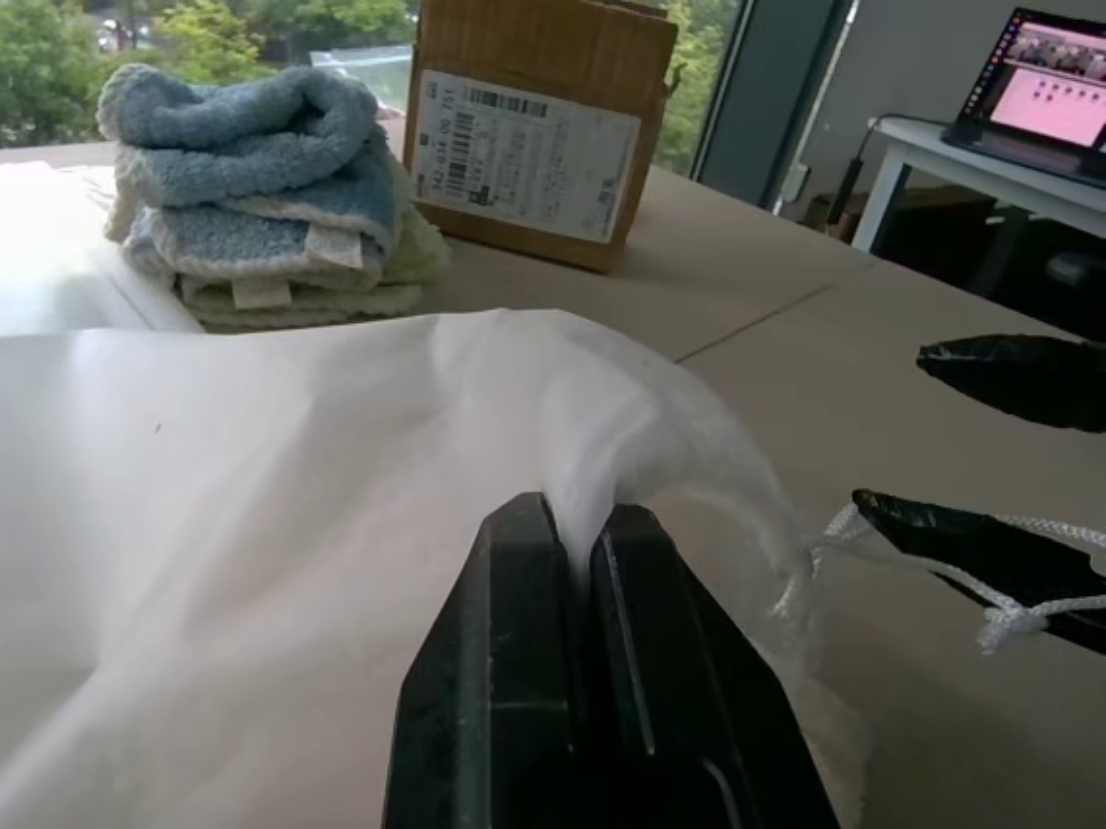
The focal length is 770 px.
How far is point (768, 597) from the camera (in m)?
0.11
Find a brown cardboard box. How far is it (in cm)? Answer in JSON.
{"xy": [535, 95], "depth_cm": 40.9}
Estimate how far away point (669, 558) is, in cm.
7.3
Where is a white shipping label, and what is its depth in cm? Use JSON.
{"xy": [514, 155], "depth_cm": 42.9}
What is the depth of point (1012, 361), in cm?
18.5
